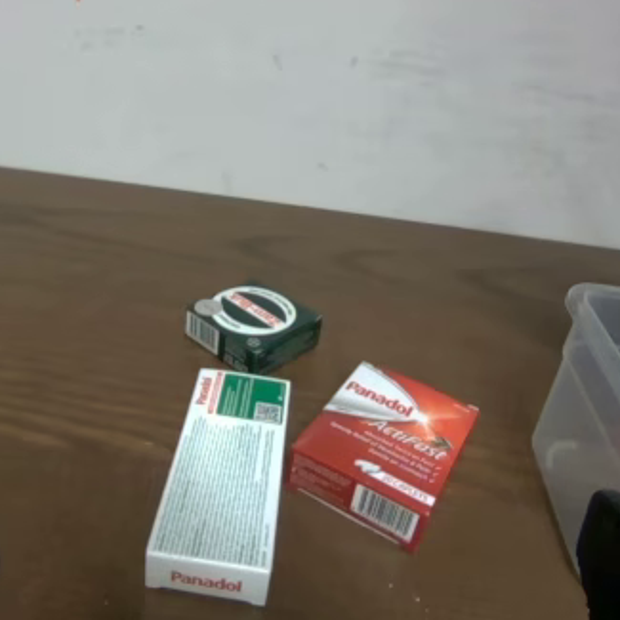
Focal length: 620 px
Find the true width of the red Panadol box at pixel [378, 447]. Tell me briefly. The red Panadol box at pixel [378, 447]: about 68 mm.
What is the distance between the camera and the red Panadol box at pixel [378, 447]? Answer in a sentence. The depth is 301 mm.
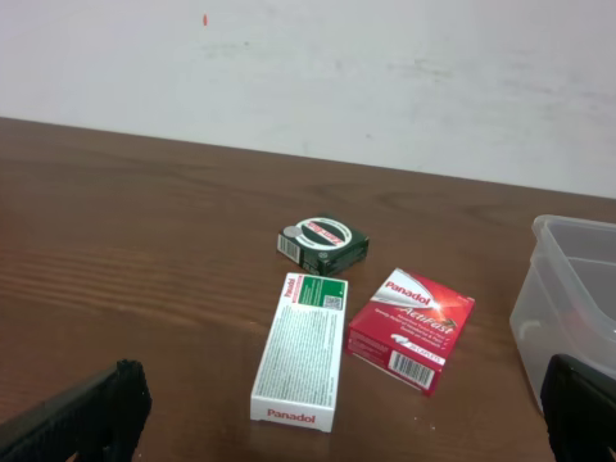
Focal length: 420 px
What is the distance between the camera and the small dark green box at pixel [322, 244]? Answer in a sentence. The depth is 382 mm.
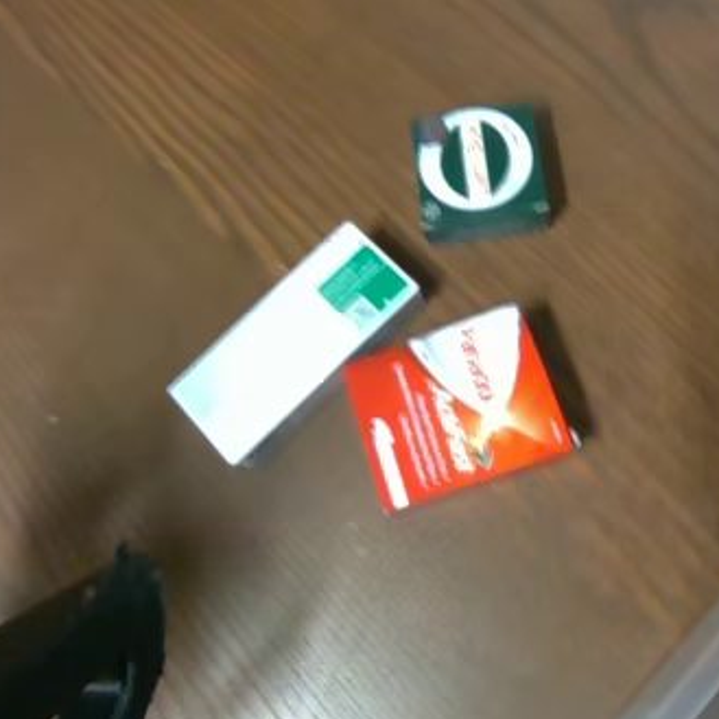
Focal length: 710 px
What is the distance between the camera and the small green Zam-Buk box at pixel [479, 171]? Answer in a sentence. The depth is 347 mm.
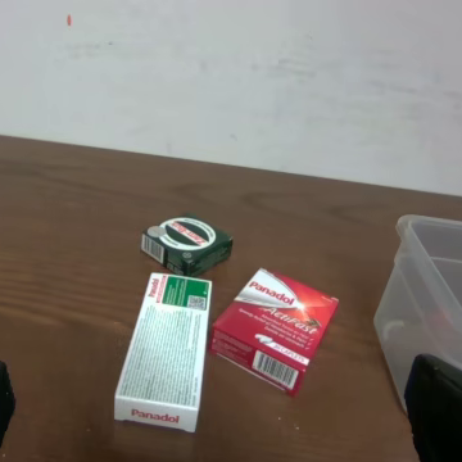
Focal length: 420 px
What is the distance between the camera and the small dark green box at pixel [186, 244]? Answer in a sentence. The depth is 382 mm.
